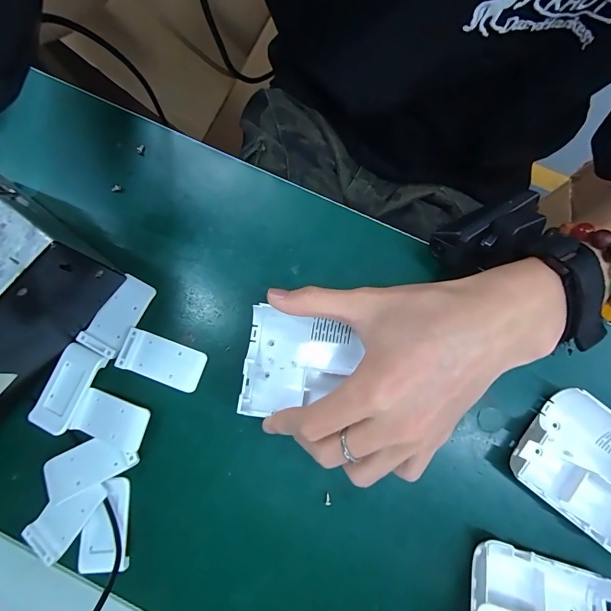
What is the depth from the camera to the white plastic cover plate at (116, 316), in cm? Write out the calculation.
Edges: (140, 280), (93, 351)
Physical span across the line of sight ≈ 5.9 cm
Apparent span = sqrt((140 - 93)^2 + (351 - 280)^2) = 85 px
Focal length ≈ 360 px
Depth = focal length * physical span / apparent span = 360 * 5.9 / 85 = 25.0 cm
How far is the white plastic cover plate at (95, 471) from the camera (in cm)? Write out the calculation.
Edges: (48, 497), (137, 454)
Physical span across the line of sight ≈ 6.3 cm
Apparent span = sqrt((137 - 48)^2 + (497 - 454)^2) = 99 px
Depth = focal length * physical span / apparent span = 360 * 6.3 / 99 = 22.9 cm
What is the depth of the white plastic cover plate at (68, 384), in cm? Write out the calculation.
Edges: (90, 349), (41, 428)
Physical span across the line of sight ≈ 6.1 cm
Apparent span = sqrt((90 - 41)^2 + (428 - 349)^2) = 93 px
Depth = focal length * physical span / apparent span = 360 * 6.1 / 93 = 23.6 cm
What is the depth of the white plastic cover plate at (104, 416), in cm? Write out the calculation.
Edges: (76, 407), (144, 434)
Physical span across the line of sight ≈ 4.7 cm
Apparent span = sqrt((144 - 76)^2 + (434 - 407)^2) = 73 px
Depth = focal length * physical span / apparent span = 360 * 4.7 / 73 = 23.2 cm
